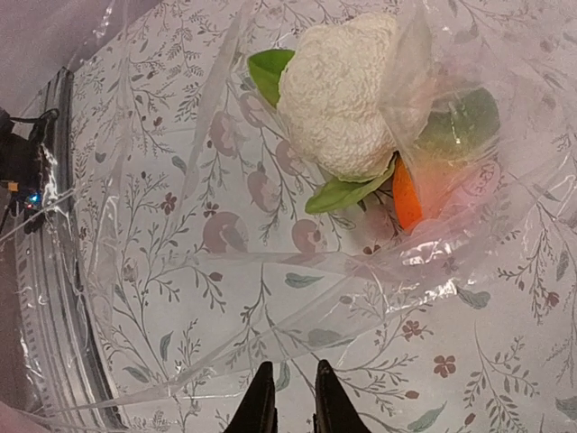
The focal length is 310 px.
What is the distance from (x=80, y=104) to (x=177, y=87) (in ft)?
0.641

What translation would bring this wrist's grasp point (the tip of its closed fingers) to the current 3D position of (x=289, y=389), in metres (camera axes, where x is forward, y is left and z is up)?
(0.102, 0.001, -0.071)

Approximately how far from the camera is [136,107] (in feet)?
1.022

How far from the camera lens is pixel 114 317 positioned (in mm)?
250

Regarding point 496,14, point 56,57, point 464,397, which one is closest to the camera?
point 464,397

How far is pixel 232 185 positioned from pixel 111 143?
0.594ft

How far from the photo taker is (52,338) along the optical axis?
0.885 feet

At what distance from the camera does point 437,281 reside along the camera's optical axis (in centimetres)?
18.7

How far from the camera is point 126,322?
245mm

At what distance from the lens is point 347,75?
0.152 m

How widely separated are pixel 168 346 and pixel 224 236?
10.7cm

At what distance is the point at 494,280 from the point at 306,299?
13.4 centimetres

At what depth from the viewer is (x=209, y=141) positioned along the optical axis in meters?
0.266

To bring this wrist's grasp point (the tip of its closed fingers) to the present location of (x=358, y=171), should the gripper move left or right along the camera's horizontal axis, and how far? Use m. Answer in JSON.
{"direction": "right", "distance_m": 0.038}

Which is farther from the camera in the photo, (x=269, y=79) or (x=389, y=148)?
(x=269, y=79)

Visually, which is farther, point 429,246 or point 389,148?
point 429,246

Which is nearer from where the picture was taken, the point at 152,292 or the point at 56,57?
the point at 152,292

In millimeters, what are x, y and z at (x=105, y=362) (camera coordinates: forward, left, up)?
(242, 183, -146)

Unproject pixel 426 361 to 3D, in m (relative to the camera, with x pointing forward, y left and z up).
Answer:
(0.176, -0.091, -0.098)

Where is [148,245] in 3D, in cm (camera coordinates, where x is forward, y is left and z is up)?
(25.7, 12.8, -2.8)

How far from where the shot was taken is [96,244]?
278mm

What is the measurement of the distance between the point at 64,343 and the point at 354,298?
31.9cm

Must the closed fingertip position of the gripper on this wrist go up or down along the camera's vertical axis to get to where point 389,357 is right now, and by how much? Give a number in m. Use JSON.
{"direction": "down", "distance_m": 0.043}

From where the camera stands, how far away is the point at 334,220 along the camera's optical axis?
217 millimetres

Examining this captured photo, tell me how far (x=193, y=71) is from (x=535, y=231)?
1.154ft

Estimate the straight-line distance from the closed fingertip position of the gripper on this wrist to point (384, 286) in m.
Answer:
0.121

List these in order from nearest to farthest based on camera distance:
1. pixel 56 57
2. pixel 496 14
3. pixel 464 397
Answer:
pixel 464 397
pixel 496 14
pixel 56 57
